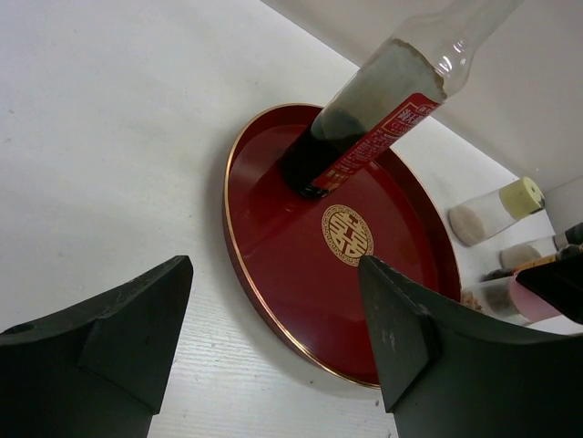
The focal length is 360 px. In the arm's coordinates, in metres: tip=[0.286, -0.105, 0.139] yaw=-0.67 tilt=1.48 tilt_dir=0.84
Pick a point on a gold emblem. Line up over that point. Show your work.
Gold emblem: at (347, 233)
Where the gripper would land: (174, 334)
Gap right in the picture ≈ 0.159 m
Gap up in the picture ≈ 0.129 m
Picture right, in the arm's axes = (cos(yaw), sin(yaw)) = (cos(-0.67), sin(-0.67)) = (0.784, -0.621)
Picture up, in the arm's axes = (-sin(yaw), cos(yaw)) = (0.621, 0.784)
Move = gap right * picture right + gap up * picture up = 0.159 * (0.784, -0.621) + 0.129 * (0.621, 0.784) = (0.205, 0.002) m
Goal = tip + move = (0.286, -0.105) + (0.205, 0.002) = (0.491, -0.103) m
Length of the move = sqrt(0.205^2 + 0.002^2) = 0.205 m
Lined up already (within 0.02 m)? 0.205 >= 0.02, so no
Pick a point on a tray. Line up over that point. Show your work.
Tray: at (296, 246)
Where the gripper would land: (174, 334)
Gap right in the picture ≈ 0.096 m
Gap up in the picture ≈ 0.094 m
Picture right, in the arm's axes = (cos(yaw), sin(yaw)) = (cos(-0.67), sin(-0.67)) = (0.784, -0.621)
Picture up, in the arm's axes = (-sin(yaw), cos(yaw)) = (0.621, 0.784)
Move = gap right * picture right + gap up * picture up = 0.096 * (0.784, -0.621) + 0.094 * (0.621, 0.784) = (0.134, 0.014) m
Goal = tip + move = (0.286, -0.105) + (0.134, 0.014) = (0.420, -0.091) m
Length of the move = sqrt(0.134^2 + 0.014^2) = 0.135 m
Lined up already (within 0.02 m)? 0.135 >= 0.02, so no
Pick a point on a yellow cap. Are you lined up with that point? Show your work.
Yellow cap: at (521, 196)
Where the gripper would land: (174, 334)
Gap right in the picture ≈ 0.368 m
Gap up in the picture ≈ 0.201 m
Picture right, in the arm's axes = (cos(yaw), sin(yaw)) = (cos(-0.67), sin(-0.67)) = (0.784, -0.621)
Picture up, in the arm's axes = (-sin(yaw), cos(yaw)) = (0.621, 0.784)
Move = gap right * picture right + gap up * picture up = 0.368 * (0.784, -0.621) + 0.201 * (0.621, 0.784) = (0.413, -0.071) m
Goal = tip + move = (0.286, -0.105) + (0.413, -0.071) = (0.699, -0.176) m
Length of the move = sqrt(0.413^2 + (-0.071)^2) = 0.419 m
Lined up (within 0.02 m)? 0.419 >= 0.02, so no
